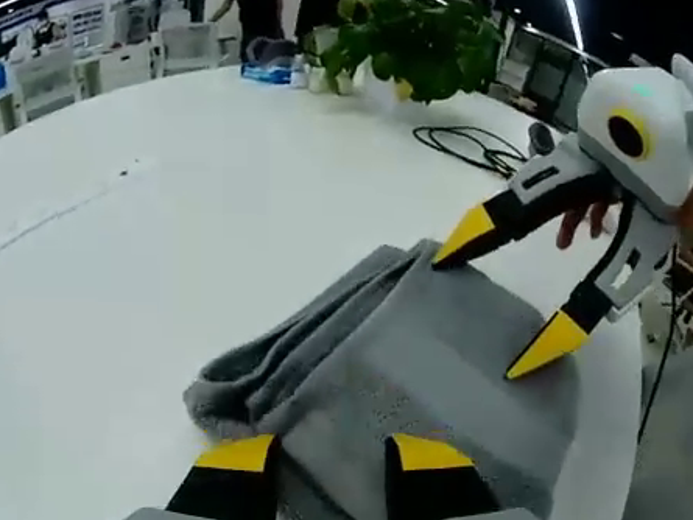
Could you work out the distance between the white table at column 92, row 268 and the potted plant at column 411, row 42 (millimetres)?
599 millimetres
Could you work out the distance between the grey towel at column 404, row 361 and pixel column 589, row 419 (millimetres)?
186 millimetres
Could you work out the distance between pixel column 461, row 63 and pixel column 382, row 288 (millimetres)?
535 millimetres
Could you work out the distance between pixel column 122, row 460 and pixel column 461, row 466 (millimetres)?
163 millimetres
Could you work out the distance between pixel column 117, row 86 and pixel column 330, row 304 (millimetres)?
2572 millimetres
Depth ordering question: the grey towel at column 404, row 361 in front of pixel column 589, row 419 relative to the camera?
Yes
